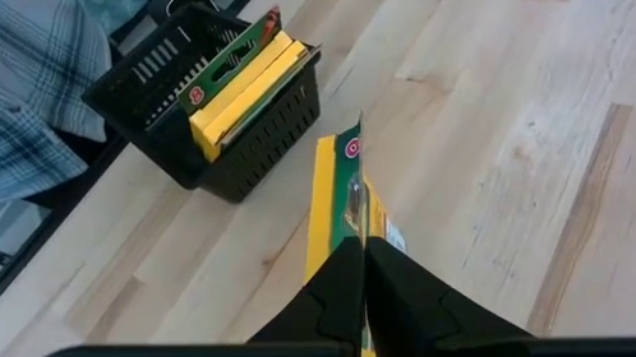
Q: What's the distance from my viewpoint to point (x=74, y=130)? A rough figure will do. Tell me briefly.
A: Roughly 0.91 m.
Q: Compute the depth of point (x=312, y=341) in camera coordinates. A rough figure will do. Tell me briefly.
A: Maybe 0.06 m.
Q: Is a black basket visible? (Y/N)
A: Y
